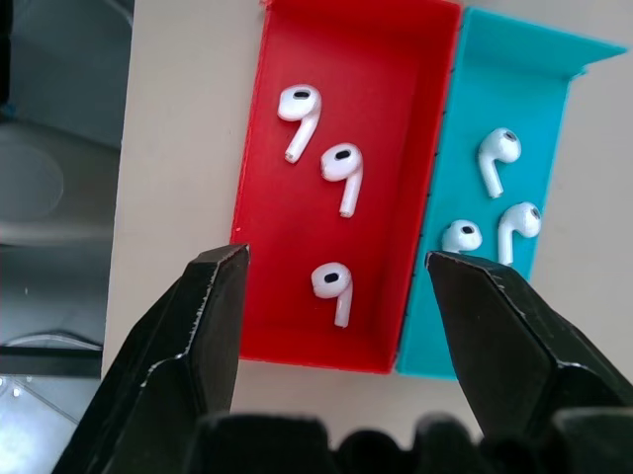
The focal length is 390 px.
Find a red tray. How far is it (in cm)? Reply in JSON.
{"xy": [377, 58], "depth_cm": 18.0}
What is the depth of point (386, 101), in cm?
18.3
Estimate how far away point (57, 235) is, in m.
0.29
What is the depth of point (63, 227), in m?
0.29
